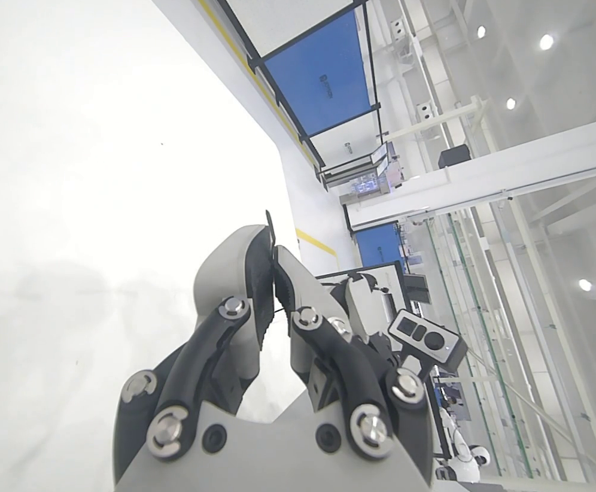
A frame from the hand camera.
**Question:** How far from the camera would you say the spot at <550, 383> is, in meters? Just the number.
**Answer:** 4.499

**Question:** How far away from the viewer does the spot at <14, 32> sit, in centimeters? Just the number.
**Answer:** 17.9

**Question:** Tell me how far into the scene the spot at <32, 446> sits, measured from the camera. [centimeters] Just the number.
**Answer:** 14.0

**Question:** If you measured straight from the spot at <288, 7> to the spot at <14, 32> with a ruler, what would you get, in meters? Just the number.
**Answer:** 2.642

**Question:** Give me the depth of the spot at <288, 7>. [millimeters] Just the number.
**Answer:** 2151

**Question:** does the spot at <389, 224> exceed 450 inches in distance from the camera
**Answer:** no

